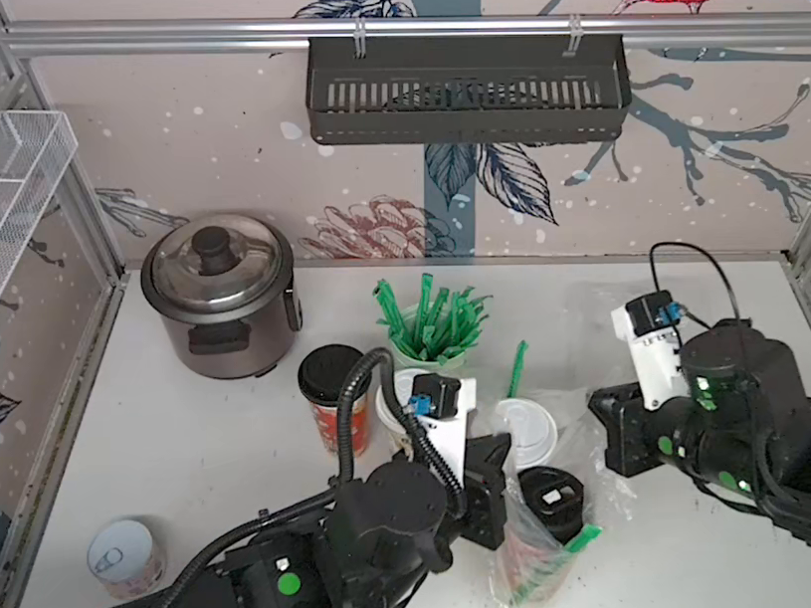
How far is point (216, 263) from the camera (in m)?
0.973
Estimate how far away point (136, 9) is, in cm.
94.7
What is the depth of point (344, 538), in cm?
48.6
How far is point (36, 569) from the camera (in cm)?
90.8
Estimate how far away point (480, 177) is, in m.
1.167
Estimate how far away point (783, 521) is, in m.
0.488
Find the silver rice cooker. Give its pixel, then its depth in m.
(224, 299), 0.939 m
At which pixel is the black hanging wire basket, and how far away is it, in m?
(481, 89), 1.081 m
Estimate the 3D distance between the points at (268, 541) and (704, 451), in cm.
33.2
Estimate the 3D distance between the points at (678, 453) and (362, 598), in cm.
26.6
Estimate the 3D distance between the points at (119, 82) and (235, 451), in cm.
54.6
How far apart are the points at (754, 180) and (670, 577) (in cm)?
65.0
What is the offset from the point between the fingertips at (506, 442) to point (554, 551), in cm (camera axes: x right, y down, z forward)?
4.4, 9.9, -0.7
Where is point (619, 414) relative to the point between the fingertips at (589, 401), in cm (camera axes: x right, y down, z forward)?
-0.2, -0.2, -11.1
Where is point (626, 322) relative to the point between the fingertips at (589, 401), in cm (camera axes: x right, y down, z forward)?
1.0, -7.6, -8.9
